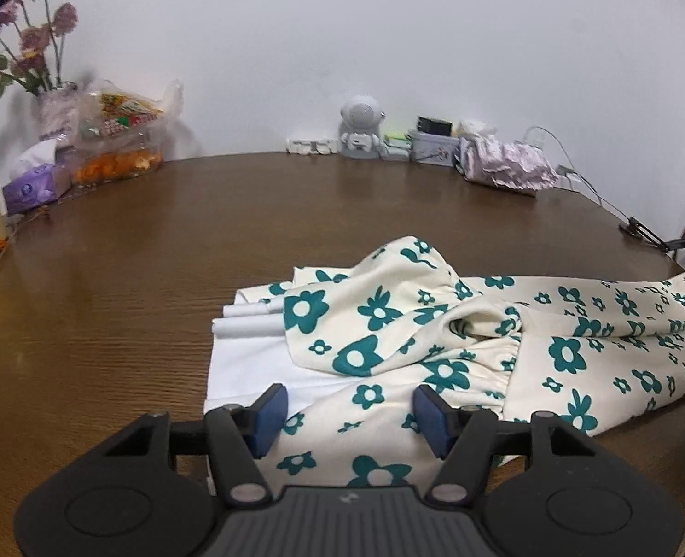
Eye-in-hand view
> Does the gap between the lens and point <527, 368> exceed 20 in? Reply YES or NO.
NO.
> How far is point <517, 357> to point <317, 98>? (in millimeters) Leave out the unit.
674
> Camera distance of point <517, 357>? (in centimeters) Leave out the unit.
17.5
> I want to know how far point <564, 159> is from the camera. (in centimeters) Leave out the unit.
74.4
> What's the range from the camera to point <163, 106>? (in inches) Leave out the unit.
22.1
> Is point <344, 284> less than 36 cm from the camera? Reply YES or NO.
YES.
